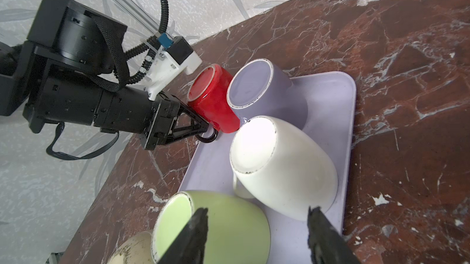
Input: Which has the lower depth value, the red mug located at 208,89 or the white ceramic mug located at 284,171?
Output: the white ceramic mug
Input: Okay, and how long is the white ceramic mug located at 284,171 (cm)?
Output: 11.8 centimetres
